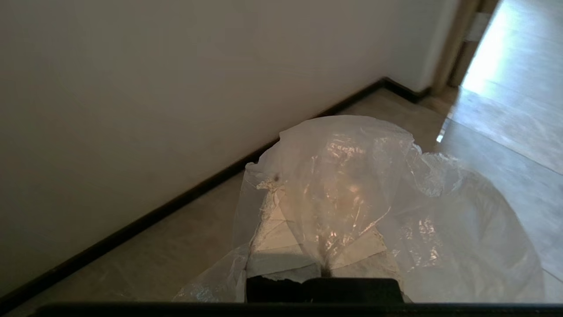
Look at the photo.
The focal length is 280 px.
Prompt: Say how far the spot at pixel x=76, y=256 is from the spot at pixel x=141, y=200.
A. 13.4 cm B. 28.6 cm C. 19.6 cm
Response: B

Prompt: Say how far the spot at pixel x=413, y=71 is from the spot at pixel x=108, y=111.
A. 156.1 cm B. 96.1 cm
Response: B

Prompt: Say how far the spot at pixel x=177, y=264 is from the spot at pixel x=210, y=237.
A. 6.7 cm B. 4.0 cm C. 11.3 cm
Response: C

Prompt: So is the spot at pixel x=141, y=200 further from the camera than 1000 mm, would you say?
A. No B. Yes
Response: A

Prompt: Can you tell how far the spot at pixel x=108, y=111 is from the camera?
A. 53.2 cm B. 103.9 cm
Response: A

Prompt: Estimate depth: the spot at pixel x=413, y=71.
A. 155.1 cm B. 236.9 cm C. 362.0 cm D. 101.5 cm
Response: D

